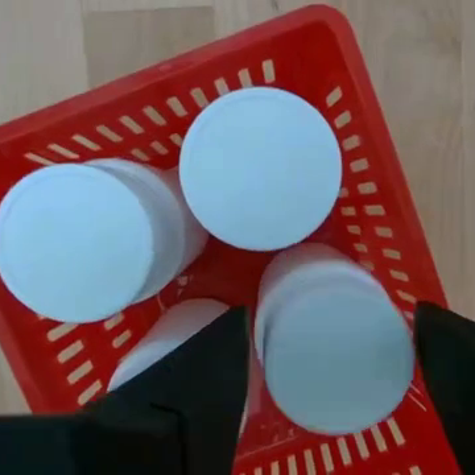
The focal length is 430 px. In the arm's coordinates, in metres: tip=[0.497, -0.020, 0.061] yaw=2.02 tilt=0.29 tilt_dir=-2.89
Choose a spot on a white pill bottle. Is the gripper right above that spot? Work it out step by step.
White pill bottle: at (334, 350)
Where the gripper would land: (329, 315)
Gap right in the picture ≈ -0.001 m
Gap up in the picture ≈ -0.004 m
Picture right, in the arm's axes = (cos(yaw), sin(yaw)) = (cos(2.02), sin(2.02)) = (-0.434, 0.901)
Picture up, in the arm's axes = (-sin(yaw), cos(yaw)) = (-0.901, -0.434)
Move = gap right · picture right + gap up · picture up = -0.001 · (-0.434, 0.901) + (-0.004) · (-0.901, -0.434) = (0.004, 0.001) m
Goal = tip + move = (0.497, -0.020) + (0.004, 0.001) = (0.501, -0.019) m
Distance to move = √(0.004² + 0.001²) = 0.004 m
Lined up (within 0.02 m)? 0.004 < 0.02, so yes
